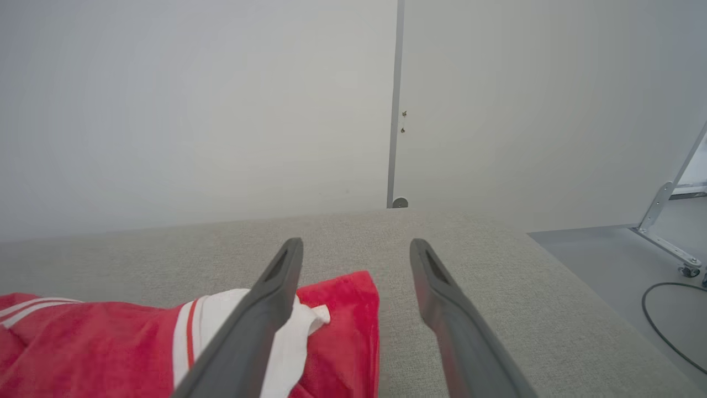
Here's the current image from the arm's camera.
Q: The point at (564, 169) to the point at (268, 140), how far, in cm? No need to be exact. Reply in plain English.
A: Close to 76 cm.
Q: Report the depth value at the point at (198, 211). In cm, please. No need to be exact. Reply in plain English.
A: I'd say 60 cm.
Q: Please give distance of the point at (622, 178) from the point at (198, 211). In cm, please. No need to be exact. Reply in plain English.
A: Straight line: 112 cm.
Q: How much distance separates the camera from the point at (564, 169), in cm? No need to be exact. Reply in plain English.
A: About 72 cm from the camera.
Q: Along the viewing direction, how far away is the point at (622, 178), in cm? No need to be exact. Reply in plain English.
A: Roughly 75 cm.
